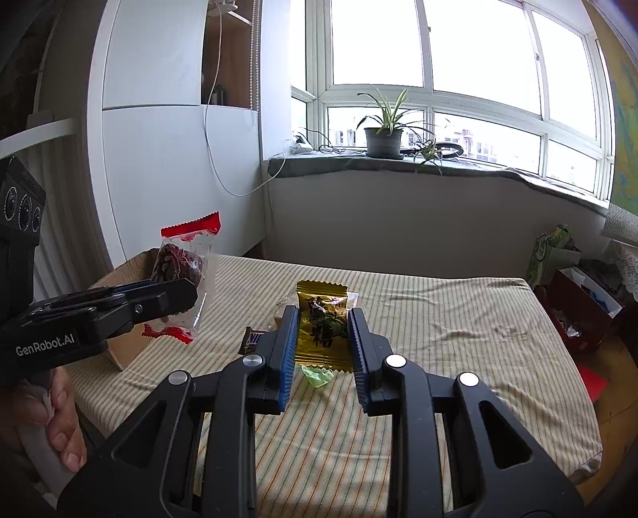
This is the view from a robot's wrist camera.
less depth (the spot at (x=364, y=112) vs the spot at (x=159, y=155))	the spot at (x=159, y=155)
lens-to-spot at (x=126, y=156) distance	35.4 cm
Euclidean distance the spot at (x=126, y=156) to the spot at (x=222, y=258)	32.1 cm
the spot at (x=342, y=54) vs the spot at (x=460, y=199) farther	the spot at (x=342, y=54)
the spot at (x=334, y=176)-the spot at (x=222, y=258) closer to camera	the spot at (x=222, y=258)
